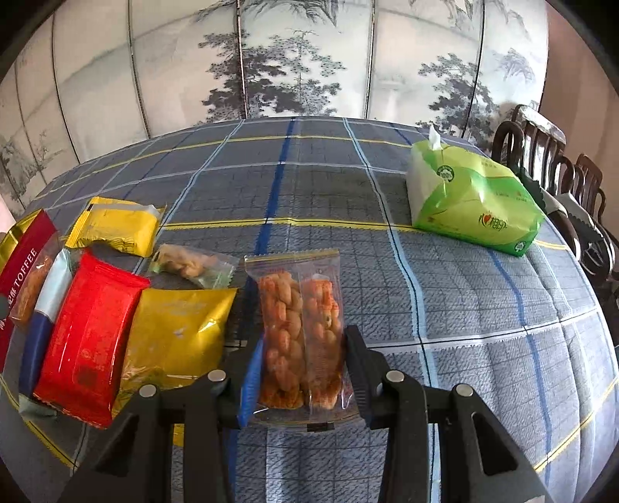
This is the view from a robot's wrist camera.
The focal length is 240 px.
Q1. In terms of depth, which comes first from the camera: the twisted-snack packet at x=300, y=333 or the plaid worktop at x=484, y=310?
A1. The twisted-snack packet

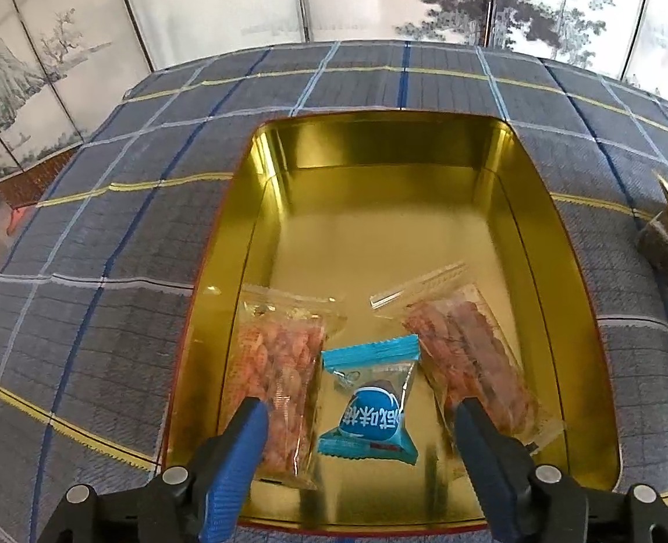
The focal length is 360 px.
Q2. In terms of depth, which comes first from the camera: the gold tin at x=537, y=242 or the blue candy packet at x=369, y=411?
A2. The blue candy packet

